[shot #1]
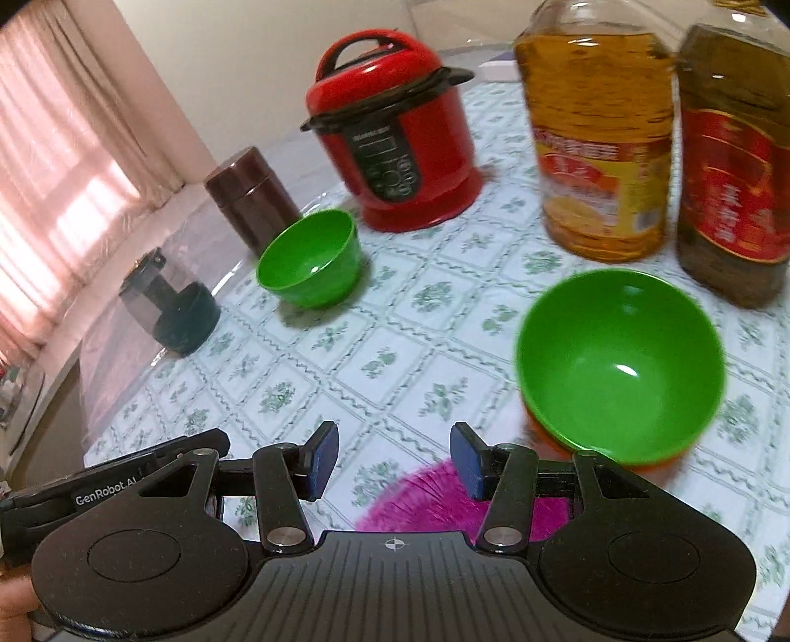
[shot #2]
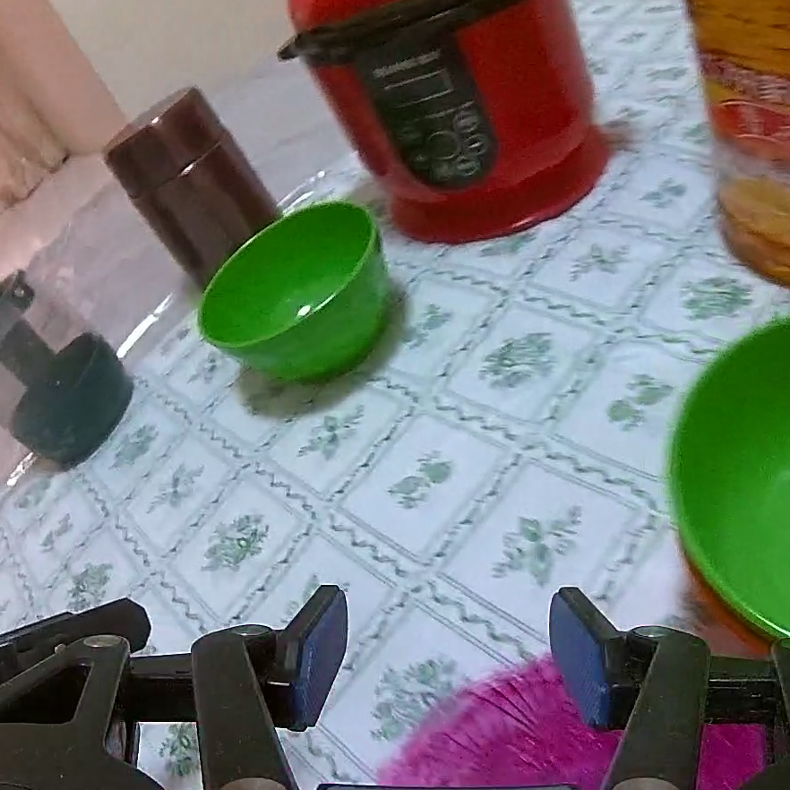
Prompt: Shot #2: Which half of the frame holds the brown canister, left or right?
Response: left

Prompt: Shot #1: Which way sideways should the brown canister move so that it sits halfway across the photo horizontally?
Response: right

